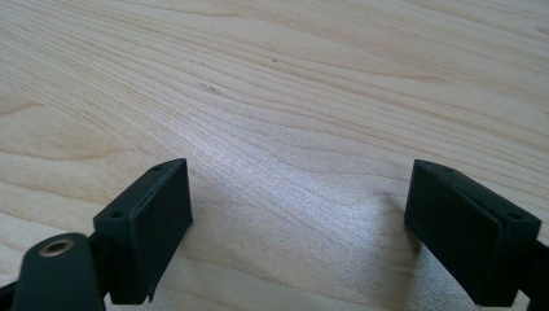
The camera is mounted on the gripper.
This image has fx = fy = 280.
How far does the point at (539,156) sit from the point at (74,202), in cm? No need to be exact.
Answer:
They're about 18 centimeters apart.
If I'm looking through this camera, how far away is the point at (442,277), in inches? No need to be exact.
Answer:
I'd estimate 4 inches.
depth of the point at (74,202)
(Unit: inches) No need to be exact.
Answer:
That's 4 inches.
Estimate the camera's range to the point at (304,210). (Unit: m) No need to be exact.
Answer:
Estimated at 0.10 meters.
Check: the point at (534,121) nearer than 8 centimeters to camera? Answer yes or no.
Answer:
No.
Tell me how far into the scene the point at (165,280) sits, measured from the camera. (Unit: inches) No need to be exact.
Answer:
It's about 4 inches away.
